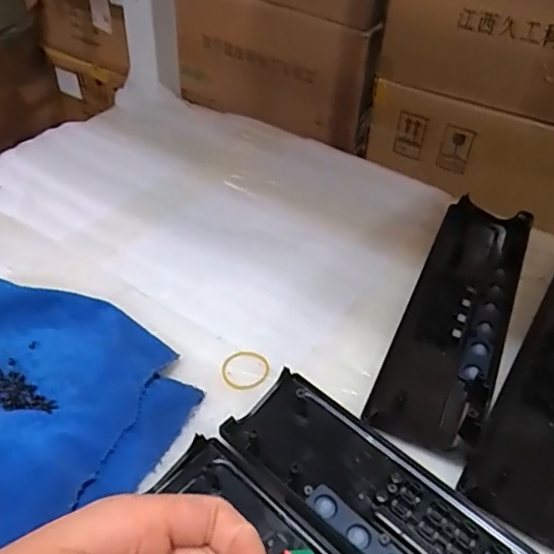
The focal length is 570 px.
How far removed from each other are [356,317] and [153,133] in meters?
0.31

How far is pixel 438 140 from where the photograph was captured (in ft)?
3.24

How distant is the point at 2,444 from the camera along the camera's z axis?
0.32 meters

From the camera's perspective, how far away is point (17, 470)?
31.0 centimetres

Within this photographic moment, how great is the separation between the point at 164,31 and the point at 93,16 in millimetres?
1008

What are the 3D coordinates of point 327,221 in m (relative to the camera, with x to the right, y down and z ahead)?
(0.044, -0.048, 0.488)

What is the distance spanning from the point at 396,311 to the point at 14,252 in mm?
297

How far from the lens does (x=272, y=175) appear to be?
0.55 meters

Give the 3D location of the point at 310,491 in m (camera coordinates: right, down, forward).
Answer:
(0.018, 0.115, 0.304)

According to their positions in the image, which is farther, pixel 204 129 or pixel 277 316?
pixel 204 129

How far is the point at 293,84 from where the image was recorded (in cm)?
127.0

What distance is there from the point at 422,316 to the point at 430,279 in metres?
0.04

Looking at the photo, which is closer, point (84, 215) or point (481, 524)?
point (481, 524)

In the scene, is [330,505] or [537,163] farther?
[537,163]

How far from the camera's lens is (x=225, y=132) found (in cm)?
59.7

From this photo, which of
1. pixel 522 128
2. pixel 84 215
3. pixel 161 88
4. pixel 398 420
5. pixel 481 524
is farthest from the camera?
pixel 522 128

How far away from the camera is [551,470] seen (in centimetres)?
32.0

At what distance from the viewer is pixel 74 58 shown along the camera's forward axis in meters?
1.61

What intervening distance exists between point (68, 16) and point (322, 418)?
4.961 ft

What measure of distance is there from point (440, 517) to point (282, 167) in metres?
0.35

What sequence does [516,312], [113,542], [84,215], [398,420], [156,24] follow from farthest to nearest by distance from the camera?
[156,24] → [84,215] → [516,312] → [398,420] → [113,542]

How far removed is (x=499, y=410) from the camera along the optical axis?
34.7 centimetres

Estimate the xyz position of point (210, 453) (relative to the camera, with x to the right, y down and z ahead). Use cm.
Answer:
(-3.8, 10.1, 32.2)
